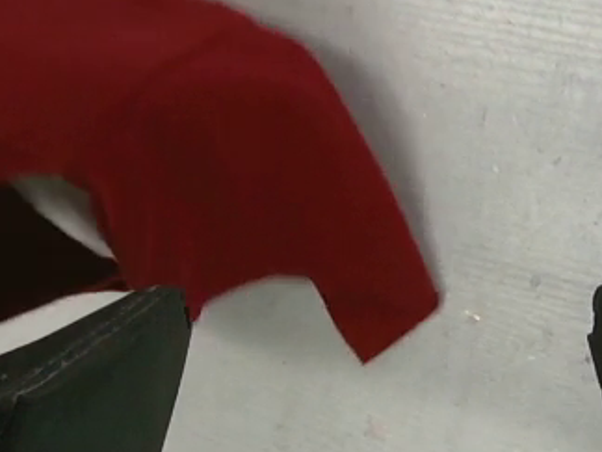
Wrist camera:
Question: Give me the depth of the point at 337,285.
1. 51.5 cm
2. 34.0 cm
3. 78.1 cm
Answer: 2.

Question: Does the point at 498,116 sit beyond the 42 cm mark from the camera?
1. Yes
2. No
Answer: 2.

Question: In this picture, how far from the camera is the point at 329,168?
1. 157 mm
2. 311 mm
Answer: 2.

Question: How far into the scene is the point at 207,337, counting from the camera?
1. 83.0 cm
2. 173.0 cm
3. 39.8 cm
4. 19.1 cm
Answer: 3.

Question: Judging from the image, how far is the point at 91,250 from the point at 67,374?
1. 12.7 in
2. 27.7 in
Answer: 1.

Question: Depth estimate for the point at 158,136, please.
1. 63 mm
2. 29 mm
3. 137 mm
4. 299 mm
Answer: 4.

